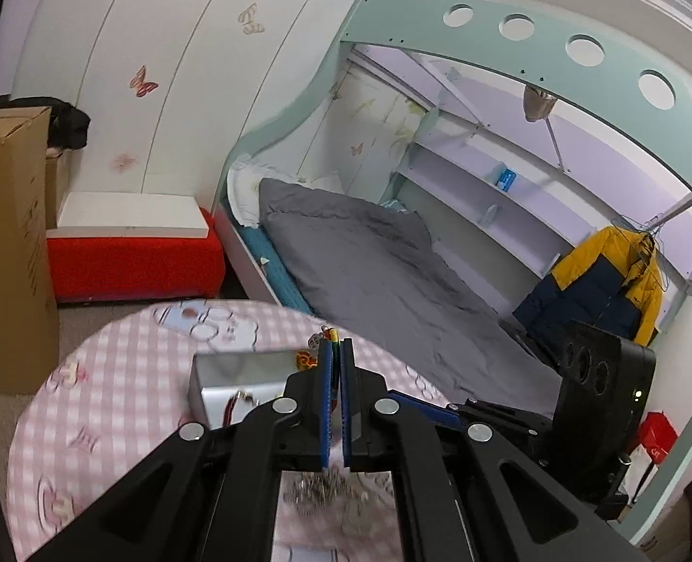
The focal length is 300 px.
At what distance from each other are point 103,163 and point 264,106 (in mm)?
770

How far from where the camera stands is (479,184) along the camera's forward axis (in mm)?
1565

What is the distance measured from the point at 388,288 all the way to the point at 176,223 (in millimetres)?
857

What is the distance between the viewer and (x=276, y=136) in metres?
1.287

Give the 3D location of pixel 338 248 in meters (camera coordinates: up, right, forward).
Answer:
(0.129, -0.029, 1.174)

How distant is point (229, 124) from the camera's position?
113.0cm

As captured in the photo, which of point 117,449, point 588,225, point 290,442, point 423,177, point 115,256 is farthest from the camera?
point 423,177

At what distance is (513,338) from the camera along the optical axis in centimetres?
126.6

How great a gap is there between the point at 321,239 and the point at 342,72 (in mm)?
887

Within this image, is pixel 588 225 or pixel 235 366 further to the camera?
pixel 588 225

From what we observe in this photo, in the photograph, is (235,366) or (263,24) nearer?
(235,366)

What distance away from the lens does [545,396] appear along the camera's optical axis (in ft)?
2.982

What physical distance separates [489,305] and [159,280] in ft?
5.441

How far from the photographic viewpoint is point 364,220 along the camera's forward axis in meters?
1.470

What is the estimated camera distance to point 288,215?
1.184 m

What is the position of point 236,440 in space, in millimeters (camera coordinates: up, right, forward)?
(-39, -27, 63)

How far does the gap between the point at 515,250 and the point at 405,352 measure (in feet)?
3.340

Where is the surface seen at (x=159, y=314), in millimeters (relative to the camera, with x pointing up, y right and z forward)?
(-42, -225, 311)

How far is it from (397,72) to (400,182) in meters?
0.802

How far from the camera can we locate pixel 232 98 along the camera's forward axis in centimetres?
105.4

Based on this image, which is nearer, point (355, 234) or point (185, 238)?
point (185, 238)

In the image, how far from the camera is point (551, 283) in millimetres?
1110

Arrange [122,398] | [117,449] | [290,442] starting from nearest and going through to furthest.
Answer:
1. [290,442]
2. [117,449]
3. [122,398]
